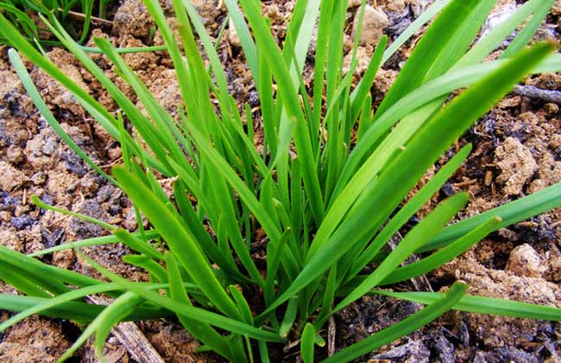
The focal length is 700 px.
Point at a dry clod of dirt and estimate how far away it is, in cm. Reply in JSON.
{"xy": [514, 166], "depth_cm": 39.6}
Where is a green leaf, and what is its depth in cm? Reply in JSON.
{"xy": [187, 309], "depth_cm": 28.3}
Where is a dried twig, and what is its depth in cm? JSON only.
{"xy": [91, 18], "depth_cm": 51.0}
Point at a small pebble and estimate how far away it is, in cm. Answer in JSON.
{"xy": [525, 262], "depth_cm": 36.6}
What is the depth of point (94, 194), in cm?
41.7
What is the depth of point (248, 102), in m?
0.447
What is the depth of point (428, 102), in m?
0.302
